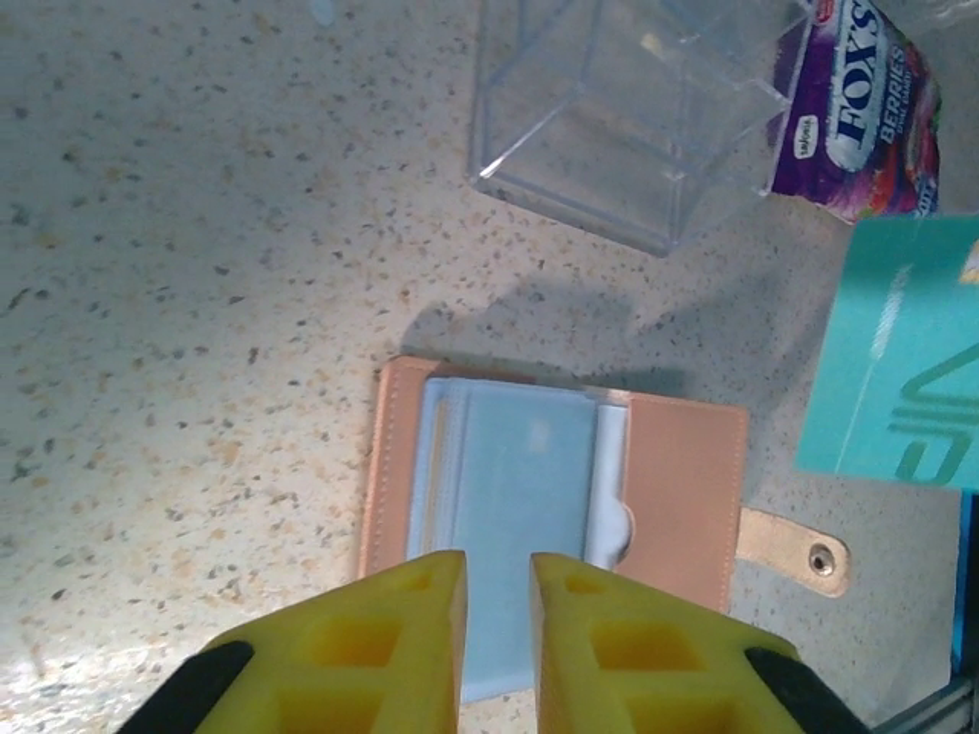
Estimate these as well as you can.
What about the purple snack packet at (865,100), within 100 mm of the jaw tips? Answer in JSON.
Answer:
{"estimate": false}
